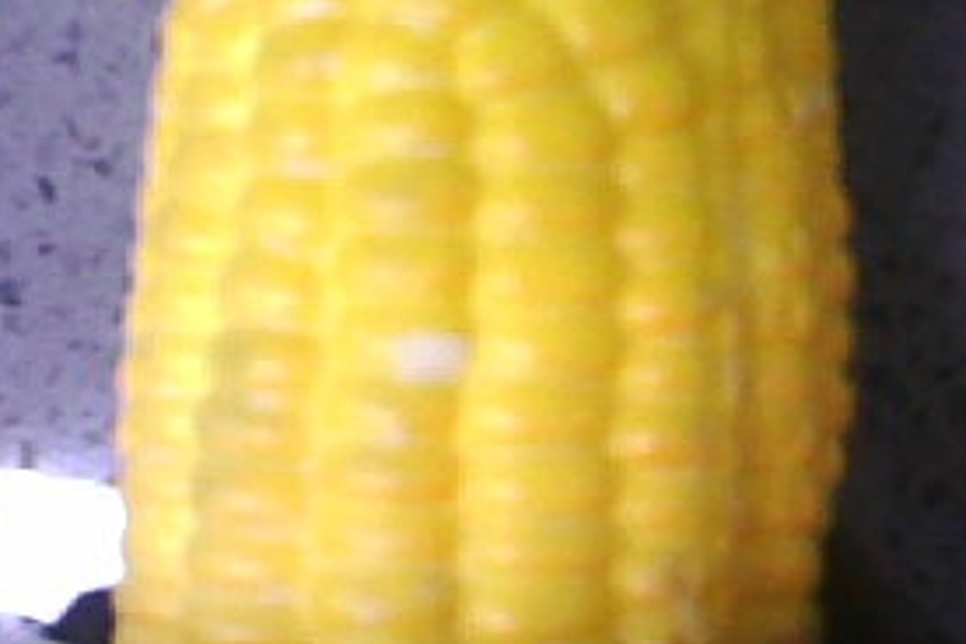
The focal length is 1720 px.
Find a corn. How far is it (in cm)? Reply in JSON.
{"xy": [484, 355], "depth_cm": 9.4}
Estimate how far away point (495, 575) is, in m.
0.091
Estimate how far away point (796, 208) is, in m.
0.106
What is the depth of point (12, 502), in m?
0.155
